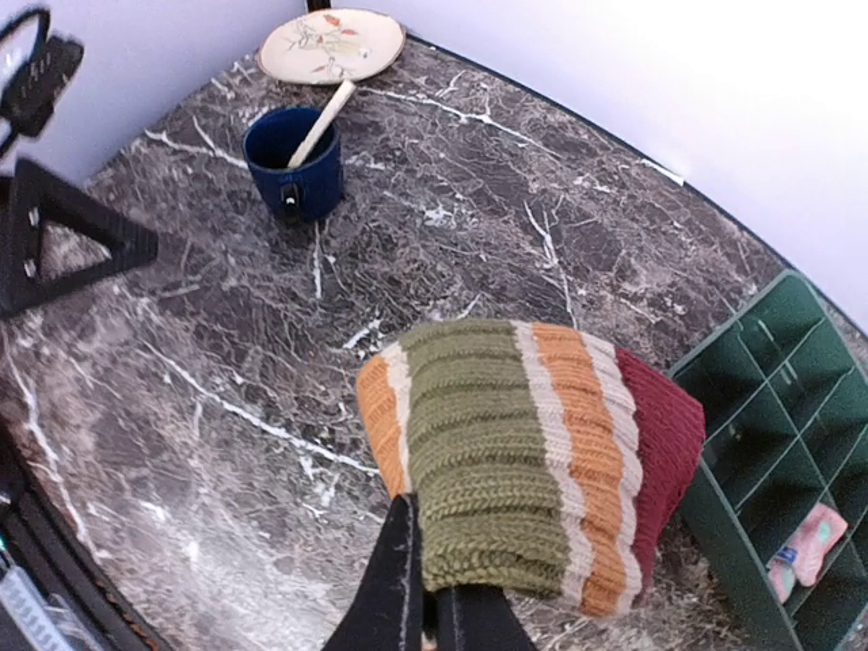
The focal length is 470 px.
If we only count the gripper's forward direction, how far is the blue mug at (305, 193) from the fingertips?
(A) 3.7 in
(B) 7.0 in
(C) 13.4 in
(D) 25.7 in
C
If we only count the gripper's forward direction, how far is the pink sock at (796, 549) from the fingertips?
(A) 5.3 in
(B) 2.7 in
B
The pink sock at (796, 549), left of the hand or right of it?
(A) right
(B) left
A
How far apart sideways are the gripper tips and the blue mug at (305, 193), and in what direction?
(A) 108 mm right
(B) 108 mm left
B
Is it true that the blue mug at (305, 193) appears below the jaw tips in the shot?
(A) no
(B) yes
A
